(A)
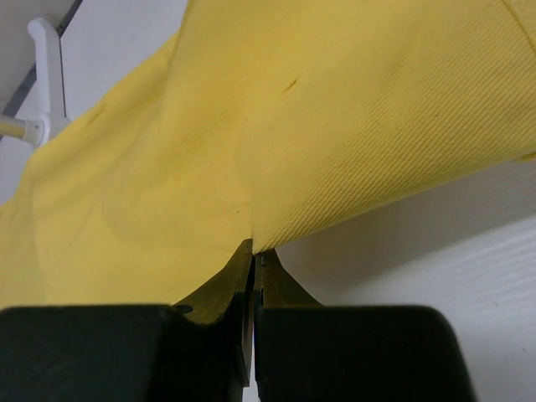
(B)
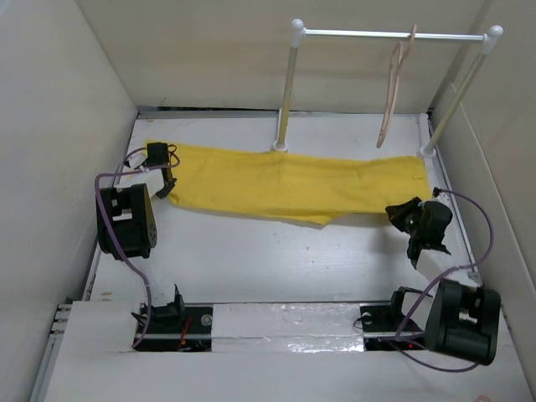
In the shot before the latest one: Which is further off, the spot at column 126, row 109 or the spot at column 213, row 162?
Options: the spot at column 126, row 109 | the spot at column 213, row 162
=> the spot at column 126, row 109
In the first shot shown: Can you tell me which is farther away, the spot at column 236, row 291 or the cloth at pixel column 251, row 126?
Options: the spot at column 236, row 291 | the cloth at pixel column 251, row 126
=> the cloth at pixel column 251, row 126
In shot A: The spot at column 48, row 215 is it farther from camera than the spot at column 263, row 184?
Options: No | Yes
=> Yes
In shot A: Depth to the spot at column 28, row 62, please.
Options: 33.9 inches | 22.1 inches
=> 22.1 inches
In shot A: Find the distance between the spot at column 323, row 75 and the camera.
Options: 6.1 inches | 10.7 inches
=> 6.1 inches
